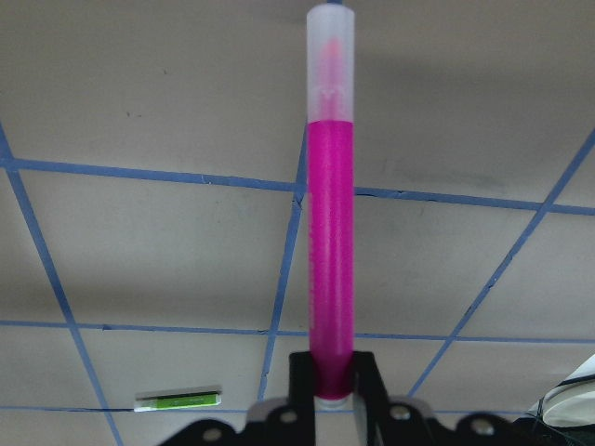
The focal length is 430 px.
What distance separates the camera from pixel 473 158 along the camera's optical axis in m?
0.372

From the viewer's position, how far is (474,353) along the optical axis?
0.614 m

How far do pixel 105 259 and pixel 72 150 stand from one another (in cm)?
13.5

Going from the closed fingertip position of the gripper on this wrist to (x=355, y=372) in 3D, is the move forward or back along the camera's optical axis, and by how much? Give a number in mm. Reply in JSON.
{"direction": "back", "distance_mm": 18}

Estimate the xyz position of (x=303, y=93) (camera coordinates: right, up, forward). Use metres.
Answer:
(0.003, 0.097, 0.322)

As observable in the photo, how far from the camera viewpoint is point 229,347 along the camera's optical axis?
0.569 m

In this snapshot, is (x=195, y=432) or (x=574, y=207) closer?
(x=195, y=432)

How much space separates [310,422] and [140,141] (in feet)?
0.956

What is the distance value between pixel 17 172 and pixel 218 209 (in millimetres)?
168

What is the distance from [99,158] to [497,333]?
524mm

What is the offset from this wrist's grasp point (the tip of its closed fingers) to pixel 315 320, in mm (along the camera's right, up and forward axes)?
(-6, 24, -9)

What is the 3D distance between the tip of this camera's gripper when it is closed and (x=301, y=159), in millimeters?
233

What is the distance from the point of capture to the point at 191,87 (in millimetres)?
315

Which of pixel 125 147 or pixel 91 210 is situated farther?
pixel 91 210

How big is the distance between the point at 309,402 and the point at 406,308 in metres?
0.431

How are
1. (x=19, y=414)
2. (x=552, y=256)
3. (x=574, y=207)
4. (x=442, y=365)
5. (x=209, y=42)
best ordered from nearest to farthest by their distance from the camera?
(x=209, y=42) → (x=574, y=207) → (x=552, y=256) → (x=442, y=365) → (x=19, y=414)

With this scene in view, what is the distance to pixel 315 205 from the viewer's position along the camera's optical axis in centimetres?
14.9

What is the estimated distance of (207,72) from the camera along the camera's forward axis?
0.307 meters

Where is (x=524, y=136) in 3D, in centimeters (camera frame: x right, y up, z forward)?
(18.7, 7.2, 35.8)

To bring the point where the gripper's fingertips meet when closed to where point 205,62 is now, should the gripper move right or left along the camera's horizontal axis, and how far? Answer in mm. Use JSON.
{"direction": "left", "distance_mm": 77}

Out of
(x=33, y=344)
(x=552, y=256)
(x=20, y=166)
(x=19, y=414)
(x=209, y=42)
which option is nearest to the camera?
(x=209, y=42)

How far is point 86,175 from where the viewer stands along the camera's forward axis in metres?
0.365

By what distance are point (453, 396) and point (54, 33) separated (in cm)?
72.4

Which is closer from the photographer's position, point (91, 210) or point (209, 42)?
point (209, 42)

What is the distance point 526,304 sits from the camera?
1.749 ft

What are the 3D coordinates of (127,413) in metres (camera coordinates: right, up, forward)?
(-0.278, -0.310, 0.699)

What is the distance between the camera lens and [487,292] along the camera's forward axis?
0.512m
